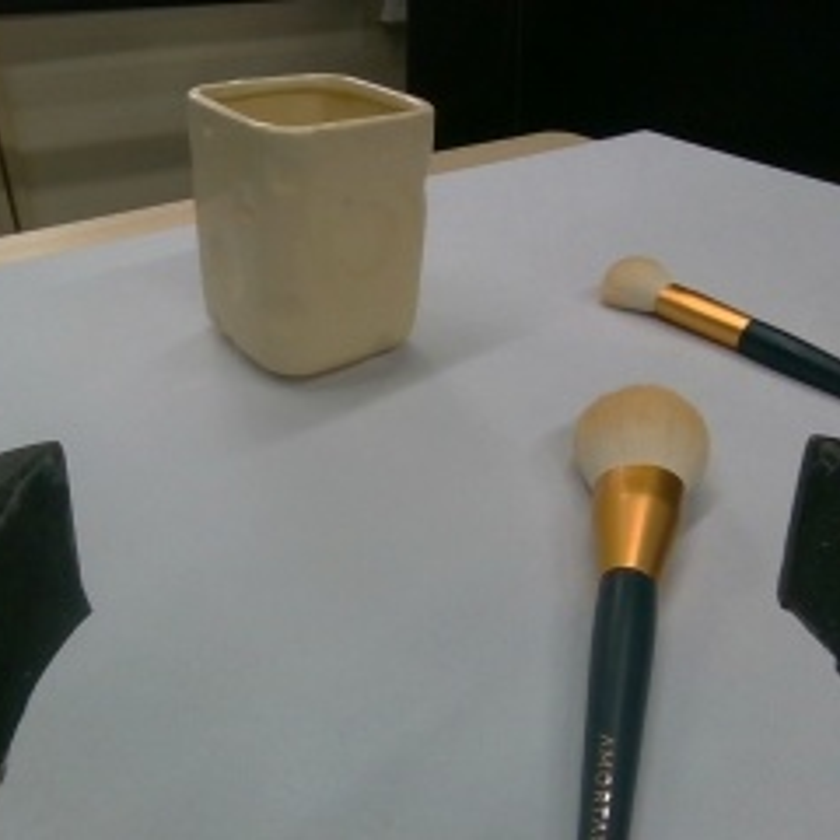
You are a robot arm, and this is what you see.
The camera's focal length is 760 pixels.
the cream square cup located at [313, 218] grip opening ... 0.097 m
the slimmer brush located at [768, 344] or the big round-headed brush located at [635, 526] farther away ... the slimmer brush
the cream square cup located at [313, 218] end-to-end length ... 0.138 m
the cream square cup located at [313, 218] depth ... 0.286 m
